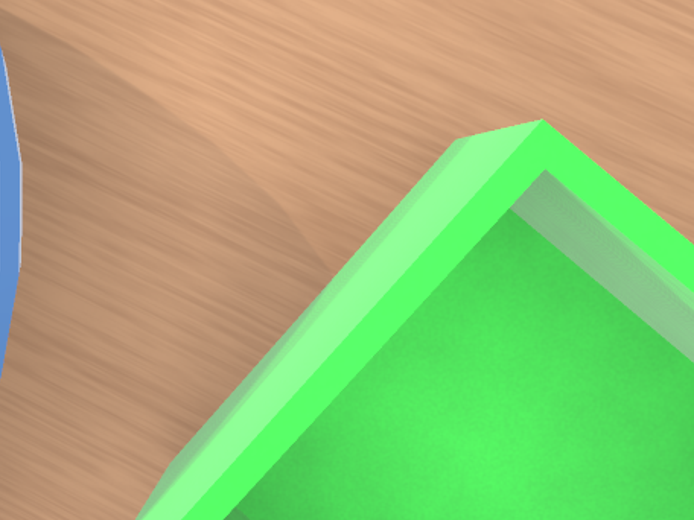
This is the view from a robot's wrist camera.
straight-line distance the bin at pixel x=506, y=431 to the spot at pixel x=110, y=50:
10.6 cm
d(the spot at pixel x=23, y=456, the spot at pixel x=8, y=318):
6.9 cm
viewer distance to the spot at pixel x=8, y=318:
11.1 cm
range to the bin at pixel x=506, y=431:
16.1 cm
